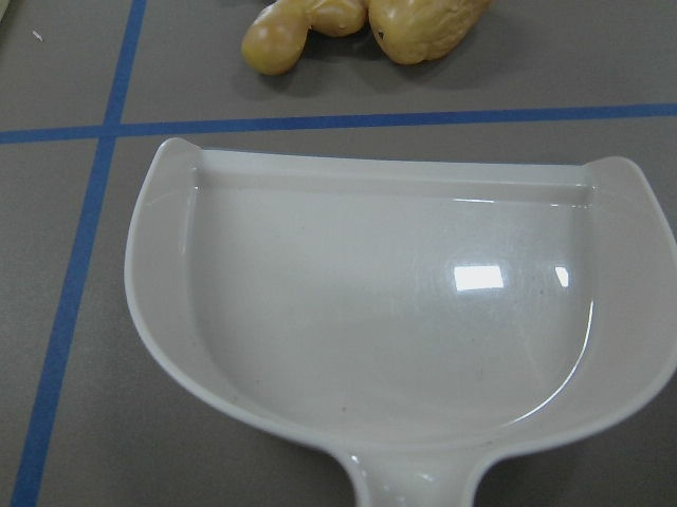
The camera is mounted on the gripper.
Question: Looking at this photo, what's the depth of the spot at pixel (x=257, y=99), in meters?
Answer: 0.302 meters

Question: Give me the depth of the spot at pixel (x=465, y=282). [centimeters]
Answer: 23.8 centimeters

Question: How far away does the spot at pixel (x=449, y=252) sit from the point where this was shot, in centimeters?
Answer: 24.6 centimeters

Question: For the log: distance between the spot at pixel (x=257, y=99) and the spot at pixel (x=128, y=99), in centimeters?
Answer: 7.9 centimeters

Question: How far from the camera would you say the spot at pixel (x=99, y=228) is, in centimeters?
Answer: 25.4 centimeters

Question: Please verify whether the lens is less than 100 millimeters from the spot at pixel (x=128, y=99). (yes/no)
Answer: no

